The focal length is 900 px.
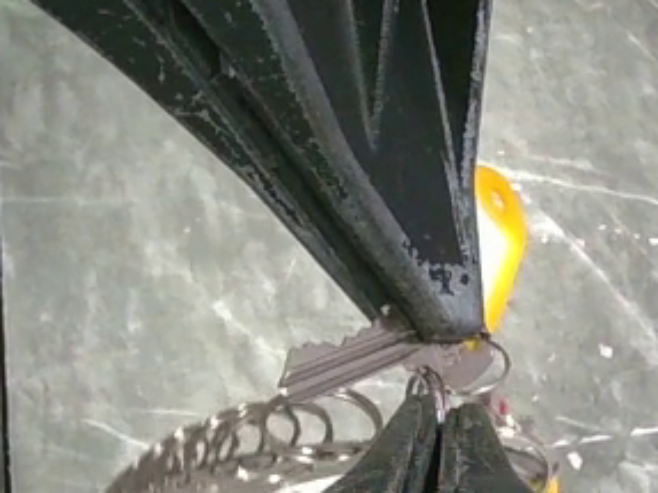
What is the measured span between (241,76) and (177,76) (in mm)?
13

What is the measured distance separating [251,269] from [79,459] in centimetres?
11.4

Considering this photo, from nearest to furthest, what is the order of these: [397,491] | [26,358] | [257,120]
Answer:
[397,491] → [257,120] → [26,358]

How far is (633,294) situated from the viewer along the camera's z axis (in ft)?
1.509

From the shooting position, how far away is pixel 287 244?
449 mm

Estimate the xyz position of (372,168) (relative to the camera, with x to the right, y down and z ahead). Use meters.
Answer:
(0.007, -0.012, 0.148)

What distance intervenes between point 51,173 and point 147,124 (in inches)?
1.96

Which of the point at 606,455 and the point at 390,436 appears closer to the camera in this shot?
the point at 390,436

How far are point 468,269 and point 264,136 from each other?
0.137 ft

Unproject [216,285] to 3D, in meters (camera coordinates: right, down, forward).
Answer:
(-0.052, 0.019, 0.439)

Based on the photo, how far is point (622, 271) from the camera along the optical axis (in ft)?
1.521

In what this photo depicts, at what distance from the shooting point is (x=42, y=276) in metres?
0.433

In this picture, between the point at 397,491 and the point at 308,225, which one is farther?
the point at 308,225

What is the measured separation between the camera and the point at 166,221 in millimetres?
447

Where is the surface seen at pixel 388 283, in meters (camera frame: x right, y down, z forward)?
(0.010, 0.006, 0.153)

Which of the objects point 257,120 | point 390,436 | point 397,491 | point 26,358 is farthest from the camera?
point 26,358

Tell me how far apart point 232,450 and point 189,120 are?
6.3 centimetres

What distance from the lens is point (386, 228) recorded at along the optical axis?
14.7 cm

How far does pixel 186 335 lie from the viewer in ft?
1.412

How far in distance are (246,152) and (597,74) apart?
1.287ft

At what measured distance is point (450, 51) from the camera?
16.6 cm

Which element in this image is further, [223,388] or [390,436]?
[223,388]

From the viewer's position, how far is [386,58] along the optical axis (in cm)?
15.2
